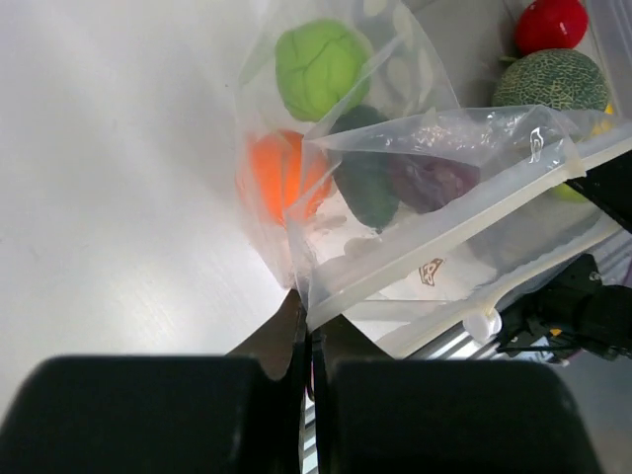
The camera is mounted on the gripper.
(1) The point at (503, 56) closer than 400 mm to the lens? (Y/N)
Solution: N
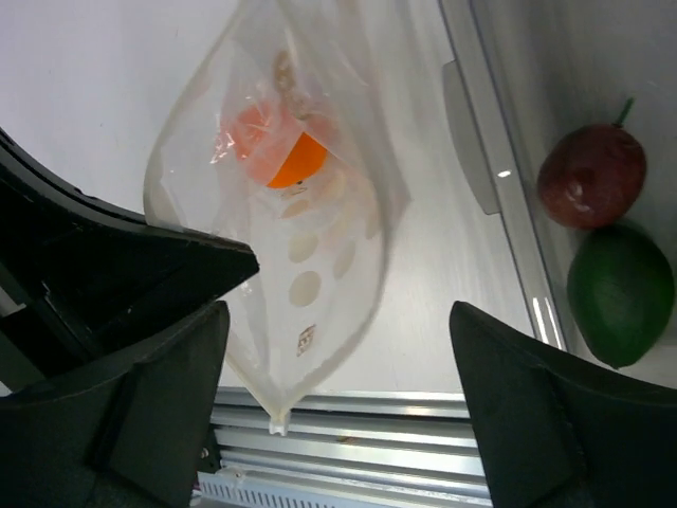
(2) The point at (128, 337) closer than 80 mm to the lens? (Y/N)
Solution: N
